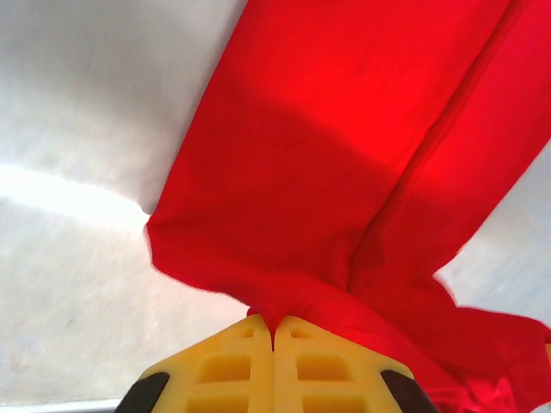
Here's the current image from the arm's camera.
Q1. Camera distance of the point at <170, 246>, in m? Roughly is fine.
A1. 0.15 m, roughly.

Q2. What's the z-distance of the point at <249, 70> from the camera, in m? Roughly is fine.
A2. I'd say 0.13 m.

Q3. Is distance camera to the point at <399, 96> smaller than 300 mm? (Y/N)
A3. Y

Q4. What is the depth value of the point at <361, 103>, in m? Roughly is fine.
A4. About 0.16 m from the camera.

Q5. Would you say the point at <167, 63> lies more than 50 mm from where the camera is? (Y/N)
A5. Y

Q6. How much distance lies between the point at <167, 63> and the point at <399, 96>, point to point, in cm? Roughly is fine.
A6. I'd say 12 cm.

